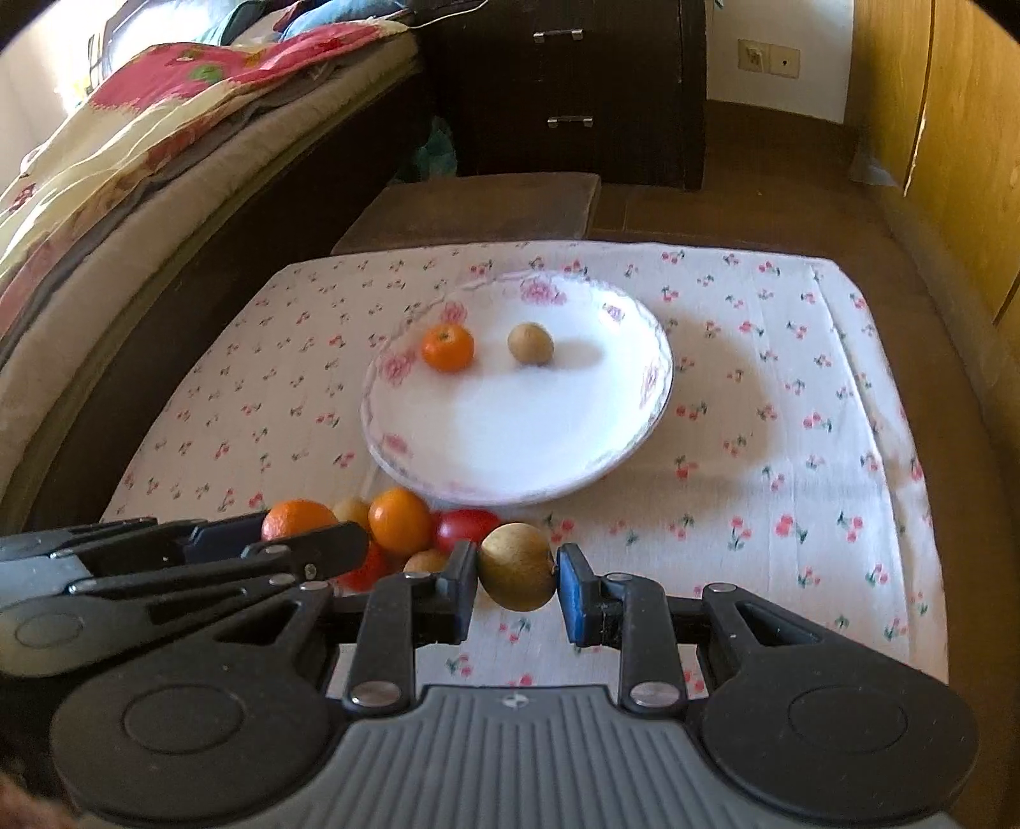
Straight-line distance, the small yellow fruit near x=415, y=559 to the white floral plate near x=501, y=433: 3.6 inches.
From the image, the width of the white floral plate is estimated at 7.1 inches.
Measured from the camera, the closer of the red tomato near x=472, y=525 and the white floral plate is the red tomato.
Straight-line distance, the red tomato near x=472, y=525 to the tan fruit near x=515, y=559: 3.7 inches.
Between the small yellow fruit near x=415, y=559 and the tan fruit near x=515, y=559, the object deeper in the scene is the small yellow fruit.
